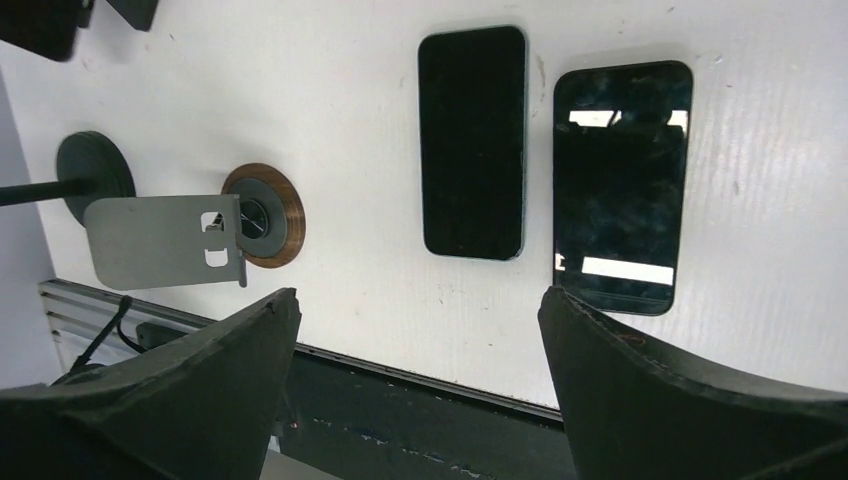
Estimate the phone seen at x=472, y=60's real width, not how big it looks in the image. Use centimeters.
7.0 cm
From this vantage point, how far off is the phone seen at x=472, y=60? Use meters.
0.269 m
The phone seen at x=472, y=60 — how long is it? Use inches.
5.7 in
